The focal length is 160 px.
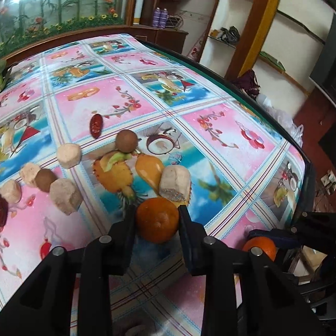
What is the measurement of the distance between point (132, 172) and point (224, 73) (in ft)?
4.72

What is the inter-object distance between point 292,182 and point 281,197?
0.05 meters

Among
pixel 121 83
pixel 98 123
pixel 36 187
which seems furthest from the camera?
pixel 121 83

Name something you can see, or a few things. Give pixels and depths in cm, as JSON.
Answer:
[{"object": "orange", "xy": [157, 220], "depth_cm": 10.1}, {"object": "fruit-print tablecloth", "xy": [209, 129], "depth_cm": 21.5}, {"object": "pale cut chunk", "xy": [174, 181], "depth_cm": 12.6}]

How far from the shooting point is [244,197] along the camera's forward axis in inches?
6.38

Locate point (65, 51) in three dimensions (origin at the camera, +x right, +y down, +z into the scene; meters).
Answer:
(-0.306, -0.366, 0.311)

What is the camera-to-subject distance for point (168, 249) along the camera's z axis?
0.12 metres

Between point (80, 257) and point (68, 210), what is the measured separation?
0.193ft

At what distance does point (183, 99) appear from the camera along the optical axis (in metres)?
0.25

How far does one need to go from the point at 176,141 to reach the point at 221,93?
0.20 metres

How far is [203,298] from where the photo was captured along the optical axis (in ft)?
0.31

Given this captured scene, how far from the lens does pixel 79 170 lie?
0.14 m

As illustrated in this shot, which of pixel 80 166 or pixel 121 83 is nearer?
pixel 80 166

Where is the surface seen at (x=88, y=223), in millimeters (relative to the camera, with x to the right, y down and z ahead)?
(-64, 46, 112)

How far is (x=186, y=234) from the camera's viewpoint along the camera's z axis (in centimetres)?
8.8

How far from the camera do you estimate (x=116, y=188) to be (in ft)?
0.45

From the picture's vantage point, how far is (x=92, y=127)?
15.7 centimetres
